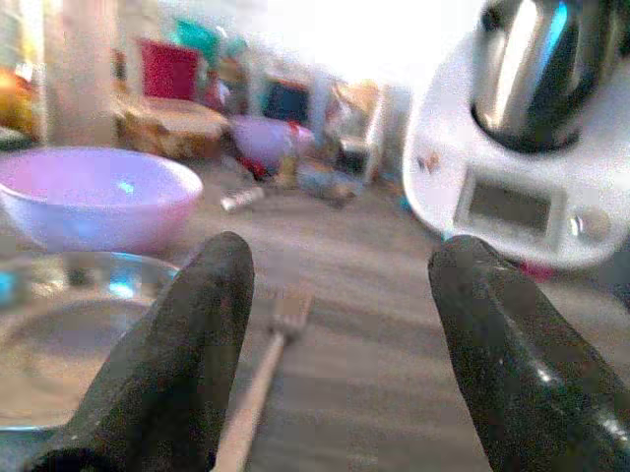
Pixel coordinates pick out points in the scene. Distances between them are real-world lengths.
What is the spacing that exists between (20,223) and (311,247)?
0.783 feet

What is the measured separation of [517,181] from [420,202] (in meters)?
0.12

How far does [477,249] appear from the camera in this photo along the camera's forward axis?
0.292ft

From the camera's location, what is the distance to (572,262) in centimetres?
43.4

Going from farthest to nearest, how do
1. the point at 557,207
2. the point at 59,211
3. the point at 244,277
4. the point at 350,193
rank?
the point at 350,193, the point at 557,207, the point at 59,211, the point at 244,277

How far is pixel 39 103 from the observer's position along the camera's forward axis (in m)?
0.45

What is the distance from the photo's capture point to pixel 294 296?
314mm

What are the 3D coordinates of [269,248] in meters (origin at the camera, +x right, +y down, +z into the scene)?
(-0.044, 0.016, 0.385)

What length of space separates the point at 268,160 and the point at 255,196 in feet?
0.36

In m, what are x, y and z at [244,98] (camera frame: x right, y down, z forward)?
(-0.132, -0.250, 0.750)

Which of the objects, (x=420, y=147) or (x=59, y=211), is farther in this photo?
(x=420, y=147)

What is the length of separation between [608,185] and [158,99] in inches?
24.43

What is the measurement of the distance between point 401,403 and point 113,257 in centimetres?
20.4

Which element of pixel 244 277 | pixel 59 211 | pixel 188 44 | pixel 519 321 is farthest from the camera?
pixel 188 44

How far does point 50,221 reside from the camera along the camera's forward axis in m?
0.26

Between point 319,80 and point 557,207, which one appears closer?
point 557,207

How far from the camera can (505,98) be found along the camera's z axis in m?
0.50

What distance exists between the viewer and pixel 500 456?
0.225 feet

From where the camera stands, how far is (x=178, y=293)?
7.0 centimetres

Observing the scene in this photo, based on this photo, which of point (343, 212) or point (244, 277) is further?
point (343, 212)

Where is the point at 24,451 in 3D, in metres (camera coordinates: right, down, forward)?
(-0.117, 0.088, 0.161)

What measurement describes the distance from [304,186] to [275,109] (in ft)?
0.81

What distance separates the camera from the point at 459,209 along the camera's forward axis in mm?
473
